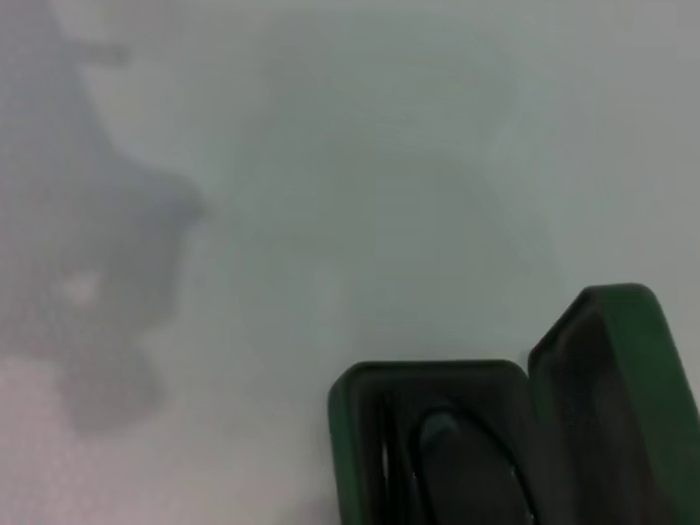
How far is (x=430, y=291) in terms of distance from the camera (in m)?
0.273

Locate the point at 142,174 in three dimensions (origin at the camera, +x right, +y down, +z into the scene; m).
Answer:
(-0.064, -0.027, 0.253)

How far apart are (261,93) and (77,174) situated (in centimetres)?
6.8

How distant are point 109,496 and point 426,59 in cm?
19.4

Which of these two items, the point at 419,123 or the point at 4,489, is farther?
the point at 419,123

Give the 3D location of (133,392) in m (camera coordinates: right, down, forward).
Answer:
(-0.060, 0.036, 0.231)

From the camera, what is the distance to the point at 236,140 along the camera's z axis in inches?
10.54

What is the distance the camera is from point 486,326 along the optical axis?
0.911ft

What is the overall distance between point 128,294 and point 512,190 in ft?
0.481

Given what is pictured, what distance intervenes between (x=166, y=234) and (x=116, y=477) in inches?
2.77

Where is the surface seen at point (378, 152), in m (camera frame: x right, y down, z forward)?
(0.010, -0.039, 0.287)

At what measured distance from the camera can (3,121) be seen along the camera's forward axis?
244 millimetres

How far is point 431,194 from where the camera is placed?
0.289 metres

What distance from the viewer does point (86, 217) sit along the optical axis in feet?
0.789

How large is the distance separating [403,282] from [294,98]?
2.93 inches

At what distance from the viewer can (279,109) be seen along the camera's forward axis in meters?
0.279

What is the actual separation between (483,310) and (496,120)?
8.3cm

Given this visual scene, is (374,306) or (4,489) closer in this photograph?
(4,489)

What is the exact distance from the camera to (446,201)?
291 millimetres

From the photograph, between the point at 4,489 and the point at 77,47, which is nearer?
the point at 4,489

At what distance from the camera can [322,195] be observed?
271mm
